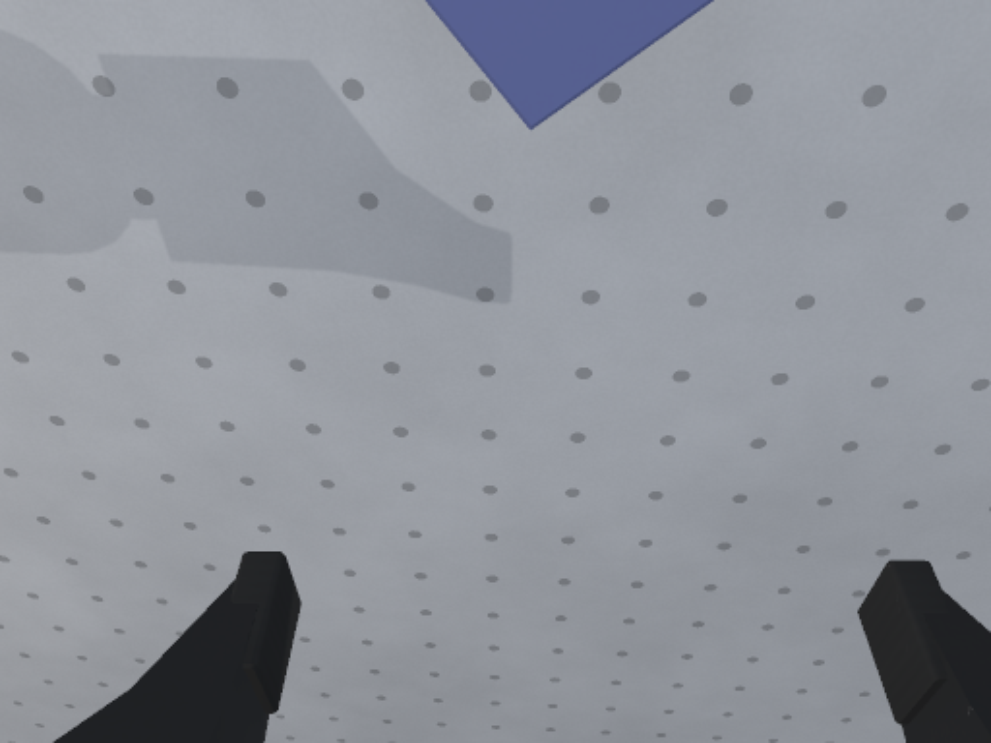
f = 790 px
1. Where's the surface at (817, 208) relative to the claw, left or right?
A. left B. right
B
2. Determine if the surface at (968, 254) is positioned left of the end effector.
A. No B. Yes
A
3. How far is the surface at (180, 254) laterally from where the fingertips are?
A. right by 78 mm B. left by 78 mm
B
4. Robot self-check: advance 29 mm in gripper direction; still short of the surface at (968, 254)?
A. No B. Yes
B
